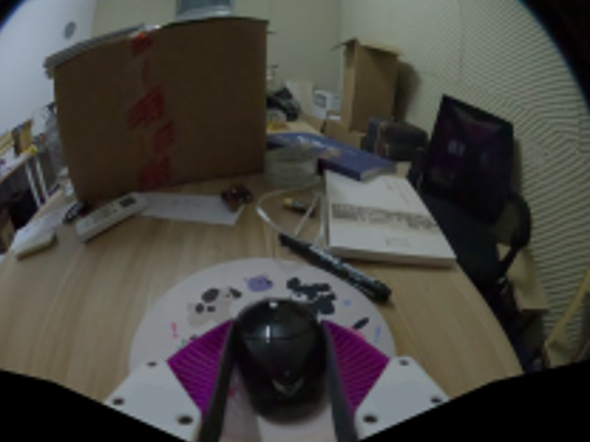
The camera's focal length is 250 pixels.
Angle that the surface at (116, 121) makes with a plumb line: 2°
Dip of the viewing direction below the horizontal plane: 33°
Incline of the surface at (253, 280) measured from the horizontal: 0°
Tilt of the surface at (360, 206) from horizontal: 3°
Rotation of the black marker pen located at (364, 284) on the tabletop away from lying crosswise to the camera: 40°
